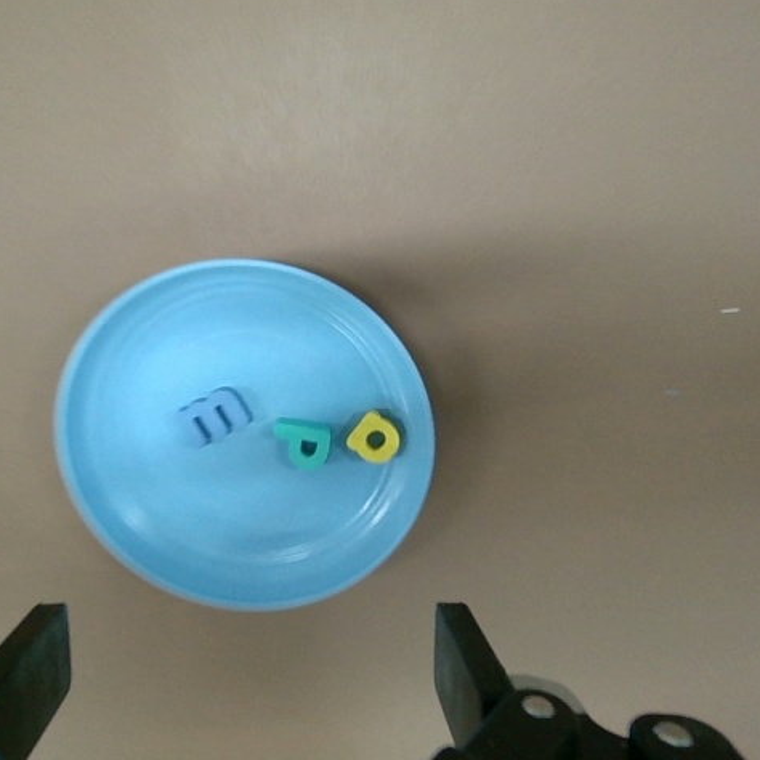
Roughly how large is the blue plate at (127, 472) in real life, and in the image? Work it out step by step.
Real span: about 19.6 cm
Opposite edges: (56, 435), (433, 435)
Apparent span = 433 - 56 = 377 px
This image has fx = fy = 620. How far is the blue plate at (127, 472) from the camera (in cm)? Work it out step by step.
Depth = focal length * real span / apparent span = 620 * 19.6 / 377 = 32.2 cm
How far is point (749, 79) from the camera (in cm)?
28.0
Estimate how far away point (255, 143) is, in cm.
30.3
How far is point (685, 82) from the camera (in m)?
0.28
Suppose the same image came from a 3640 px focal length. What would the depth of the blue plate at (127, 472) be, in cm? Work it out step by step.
Depth = focal length * real span / apparent span = 3640 * 19.6 / 377 = 189.2 cm
